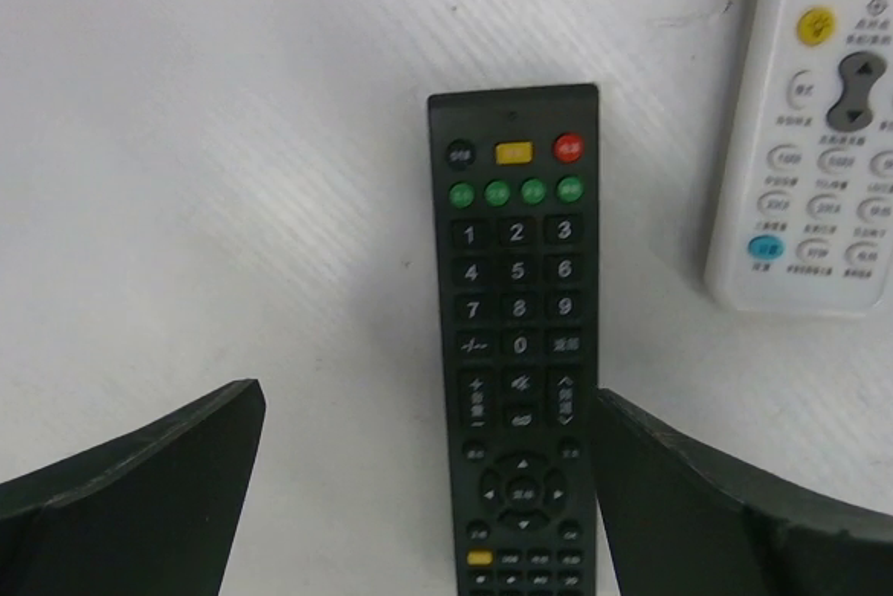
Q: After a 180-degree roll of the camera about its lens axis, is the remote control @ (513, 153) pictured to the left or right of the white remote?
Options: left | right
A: right
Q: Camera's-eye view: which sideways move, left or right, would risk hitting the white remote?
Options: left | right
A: right
